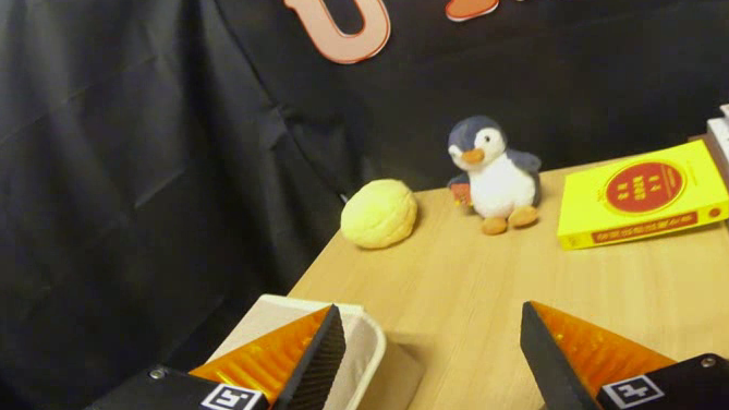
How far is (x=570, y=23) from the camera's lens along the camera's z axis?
52.6cm

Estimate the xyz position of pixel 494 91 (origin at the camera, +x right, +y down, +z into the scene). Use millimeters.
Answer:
(290, -295, 732)

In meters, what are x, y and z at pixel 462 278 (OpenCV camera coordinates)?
(0.163, 0.148, 0.588)

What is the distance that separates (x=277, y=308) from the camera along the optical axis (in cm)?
47.3

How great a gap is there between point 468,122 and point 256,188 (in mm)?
785

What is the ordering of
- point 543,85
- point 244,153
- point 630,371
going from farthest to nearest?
point 244,153, point 543,85, point 630,371

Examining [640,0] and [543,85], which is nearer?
[640,0]

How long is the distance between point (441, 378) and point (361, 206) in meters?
0.431

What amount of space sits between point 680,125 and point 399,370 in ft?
2.473

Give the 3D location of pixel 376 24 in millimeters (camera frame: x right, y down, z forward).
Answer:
(14, -504, 775)

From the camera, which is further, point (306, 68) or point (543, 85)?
point (306, 68)

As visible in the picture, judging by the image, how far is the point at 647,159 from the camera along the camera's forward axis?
1.559 feet

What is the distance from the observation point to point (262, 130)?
1.143 metres

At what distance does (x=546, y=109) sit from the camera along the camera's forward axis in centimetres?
68.8

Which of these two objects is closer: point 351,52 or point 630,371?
point 630,371

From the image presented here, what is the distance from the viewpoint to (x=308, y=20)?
34.39 inches

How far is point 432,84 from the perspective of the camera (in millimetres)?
816

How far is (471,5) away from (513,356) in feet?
2.449

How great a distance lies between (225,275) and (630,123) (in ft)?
3.838

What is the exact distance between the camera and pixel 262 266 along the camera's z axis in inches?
44.60

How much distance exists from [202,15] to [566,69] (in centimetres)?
116.8

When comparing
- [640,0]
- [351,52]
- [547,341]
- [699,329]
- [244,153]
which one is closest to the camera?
[547,341]

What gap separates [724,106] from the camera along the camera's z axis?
400 millimetres
